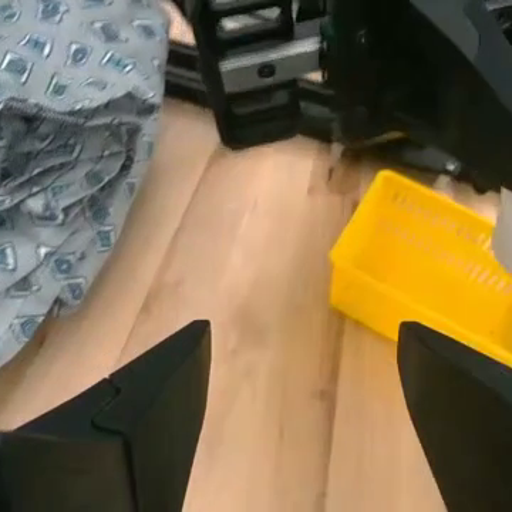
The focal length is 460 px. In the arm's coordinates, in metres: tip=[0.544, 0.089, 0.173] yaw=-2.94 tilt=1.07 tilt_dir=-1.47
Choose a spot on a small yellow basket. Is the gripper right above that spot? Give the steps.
Small yellow basket: pixel (444, 270)
Going straight down, the gripper lands at: (225, 509)
Gap right in the picture ~ 0.166 m
Gap up in the picture ~ 0.179 m
Picture right, in the arm's axes = (cos(yaw), sin(yaw)) = (cos(-2.94), sin(-2.94)) = (-0.980, -0.200)
Picture up, in the arm's axes = (-sin(yaw), cos(yaw)) = (0.200, -0.980)
Move = gap right * picture right + gap up * picture up = 0.166 * (-0.980, -0.200) + 0.179 * (0.200, -0.980) = (-0.127, -0.209) m
Target = tip + move = (0.544, 0.089) + (-0.127, -0.209) = (0.417, -0.120) m
Length of the move = sqrt((-0.127)**2 + (-0.209)**2) = 0.245 m
Lined up (within 0.02 m)? 0.245 >= 0.02, so no
